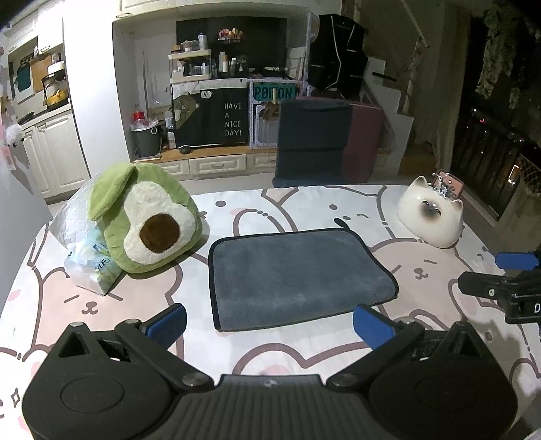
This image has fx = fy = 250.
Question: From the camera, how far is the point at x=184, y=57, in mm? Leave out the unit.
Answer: 1431

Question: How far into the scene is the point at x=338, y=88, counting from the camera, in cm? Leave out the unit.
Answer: 167.4

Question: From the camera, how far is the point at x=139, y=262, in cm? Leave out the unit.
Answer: 37.5

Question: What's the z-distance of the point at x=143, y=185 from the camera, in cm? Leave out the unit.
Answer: 37.0

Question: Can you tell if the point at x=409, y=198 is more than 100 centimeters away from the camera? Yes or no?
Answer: No.

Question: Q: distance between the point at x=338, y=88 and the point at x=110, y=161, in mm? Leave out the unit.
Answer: 1990

